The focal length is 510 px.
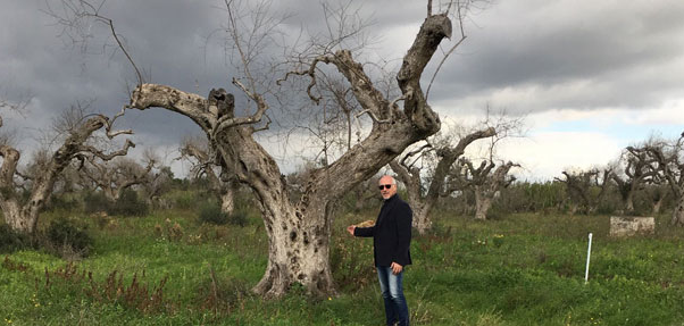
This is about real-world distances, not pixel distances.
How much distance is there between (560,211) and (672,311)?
31.8 metres

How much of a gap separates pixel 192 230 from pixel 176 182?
124 ft

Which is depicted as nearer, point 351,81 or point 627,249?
point 351,81

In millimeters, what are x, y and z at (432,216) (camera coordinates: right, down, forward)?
(5611, 3316, 31831)

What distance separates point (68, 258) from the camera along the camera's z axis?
44.9 feet

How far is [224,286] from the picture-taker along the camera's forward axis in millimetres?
9314

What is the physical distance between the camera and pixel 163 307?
765 centimetres

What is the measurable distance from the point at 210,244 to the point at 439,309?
32.0 feet

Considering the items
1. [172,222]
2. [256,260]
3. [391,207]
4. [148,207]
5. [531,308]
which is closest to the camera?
[391,207]

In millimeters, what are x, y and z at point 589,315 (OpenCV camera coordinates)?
(4223, 2601, 8779)

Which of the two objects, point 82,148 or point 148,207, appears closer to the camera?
point 82,148

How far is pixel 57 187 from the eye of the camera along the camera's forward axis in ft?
137

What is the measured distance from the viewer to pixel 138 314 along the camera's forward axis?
732cm

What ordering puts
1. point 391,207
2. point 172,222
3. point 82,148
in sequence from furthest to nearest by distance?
1. point 172,222
2. point 82,148
3. point 391,207

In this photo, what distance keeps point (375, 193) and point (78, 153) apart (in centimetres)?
2034

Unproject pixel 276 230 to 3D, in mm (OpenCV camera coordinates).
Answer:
(-1211, 1242, 9481)

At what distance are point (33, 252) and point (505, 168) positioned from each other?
25.9m

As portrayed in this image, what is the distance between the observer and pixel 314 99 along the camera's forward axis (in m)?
10.5

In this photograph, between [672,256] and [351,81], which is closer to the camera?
[351,81]

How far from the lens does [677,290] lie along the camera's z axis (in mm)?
10736

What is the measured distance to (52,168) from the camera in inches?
648

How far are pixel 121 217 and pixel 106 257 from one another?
11671 millimetres

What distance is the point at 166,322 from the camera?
6.80m
